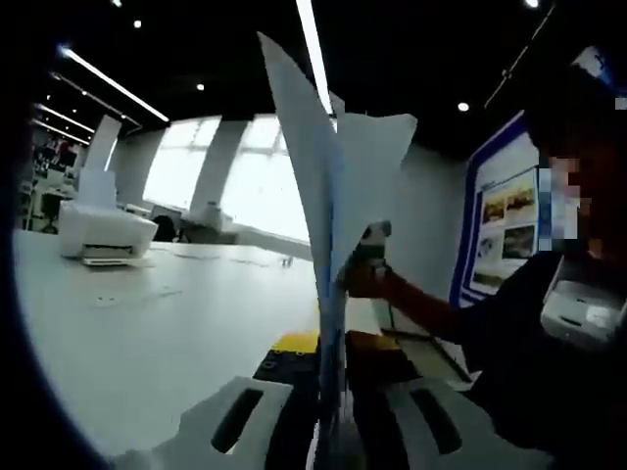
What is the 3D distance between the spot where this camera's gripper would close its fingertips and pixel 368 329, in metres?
0.53

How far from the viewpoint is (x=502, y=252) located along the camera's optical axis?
1301 millimetres

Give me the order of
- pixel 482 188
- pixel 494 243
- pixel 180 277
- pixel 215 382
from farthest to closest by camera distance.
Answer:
pixel 482 188 > pixel 494 243 > pixel 180 277 > pixel 215 382

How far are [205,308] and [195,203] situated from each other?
301.6cm

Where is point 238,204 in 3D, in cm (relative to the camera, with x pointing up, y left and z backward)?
(43.5, 128.2, -265.1)

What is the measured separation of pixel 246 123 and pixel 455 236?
3418 millimetres

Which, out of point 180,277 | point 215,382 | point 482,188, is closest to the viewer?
point 215,382

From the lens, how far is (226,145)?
2754mm

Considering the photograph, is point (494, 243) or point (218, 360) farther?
point (494, 243)

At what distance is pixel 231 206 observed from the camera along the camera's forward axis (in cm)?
266.1

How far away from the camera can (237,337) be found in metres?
0.36

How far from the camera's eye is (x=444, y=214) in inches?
88.60

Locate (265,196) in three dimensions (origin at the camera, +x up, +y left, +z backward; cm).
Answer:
(52.0, 87.5, -261.9)

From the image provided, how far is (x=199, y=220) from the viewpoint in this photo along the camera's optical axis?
215.8cm

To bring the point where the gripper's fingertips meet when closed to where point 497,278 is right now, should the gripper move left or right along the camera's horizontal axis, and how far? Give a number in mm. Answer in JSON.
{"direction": "right", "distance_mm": 1379}

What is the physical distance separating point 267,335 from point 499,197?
2.12m

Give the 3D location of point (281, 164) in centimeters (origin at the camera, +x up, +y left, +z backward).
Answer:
(96.7, 66.7, -263.2)

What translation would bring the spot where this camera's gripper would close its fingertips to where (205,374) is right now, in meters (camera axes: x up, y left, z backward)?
(-0.156, 0.184, -0.088)

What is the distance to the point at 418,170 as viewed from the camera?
7.692 ft

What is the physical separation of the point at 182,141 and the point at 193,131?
297mm

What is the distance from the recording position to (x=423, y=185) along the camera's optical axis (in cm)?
232.0

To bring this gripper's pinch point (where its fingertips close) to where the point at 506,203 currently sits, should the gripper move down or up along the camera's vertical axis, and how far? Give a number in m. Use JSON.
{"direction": "up", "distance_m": 0.341}

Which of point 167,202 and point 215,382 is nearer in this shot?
point 215,382

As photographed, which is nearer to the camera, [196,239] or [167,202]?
[196,239]

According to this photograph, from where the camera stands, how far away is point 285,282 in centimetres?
96.1

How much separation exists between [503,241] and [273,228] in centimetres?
253.7

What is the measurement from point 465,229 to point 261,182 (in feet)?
8.77
